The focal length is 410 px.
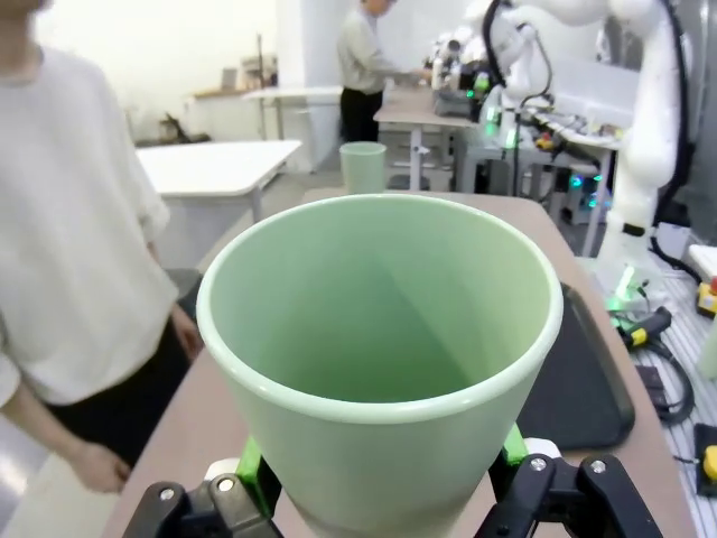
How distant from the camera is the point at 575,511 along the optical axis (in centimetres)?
8.4

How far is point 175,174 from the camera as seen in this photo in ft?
4.056

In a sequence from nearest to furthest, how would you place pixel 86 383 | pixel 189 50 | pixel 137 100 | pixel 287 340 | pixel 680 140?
pixel 287 340 → pixel 86 383 → pixel 680 140 → pixel 189 50 → pixel 137 100

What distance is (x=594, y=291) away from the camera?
618 millimetres

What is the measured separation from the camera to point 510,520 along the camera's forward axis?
0.077 meters

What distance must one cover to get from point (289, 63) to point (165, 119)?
2.018 meters

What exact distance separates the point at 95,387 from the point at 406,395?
21.42 inches

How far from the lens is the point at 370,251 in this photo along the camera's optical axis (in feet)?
0.406

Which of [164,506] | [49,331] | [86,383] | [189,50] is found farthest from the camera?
[189,50]

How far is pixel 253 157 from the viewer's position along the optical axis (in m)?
1.338

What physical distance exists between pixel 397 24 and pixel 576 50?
7.596ft

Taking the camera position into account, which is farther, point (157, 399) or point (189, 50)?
point (189, 50)

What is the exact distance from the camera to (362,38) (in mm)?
1880

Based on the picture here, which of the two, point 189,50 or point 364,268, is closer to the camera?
point 364,268

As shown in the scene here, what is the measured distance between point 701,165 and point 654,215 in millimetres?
3185

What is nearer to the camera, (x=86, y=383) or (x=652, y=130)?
(x=86, y=383)

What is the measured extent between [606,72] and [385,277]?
237.9cm

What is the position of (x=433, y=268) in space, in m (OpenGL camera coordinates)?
(0.023, 0.002, -0.122)

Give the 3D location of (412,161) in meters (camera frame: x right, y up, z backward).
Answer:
(0.299, 0.626, -2.165)

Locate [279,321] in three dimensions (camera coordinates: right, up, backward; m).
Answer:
(-0.023, -0.013, -0.119)

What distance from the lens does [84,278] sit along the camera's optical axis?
479mm

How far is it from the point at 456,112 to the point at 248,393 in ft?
7.427

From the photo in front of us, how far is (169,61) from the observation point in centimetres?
405.3
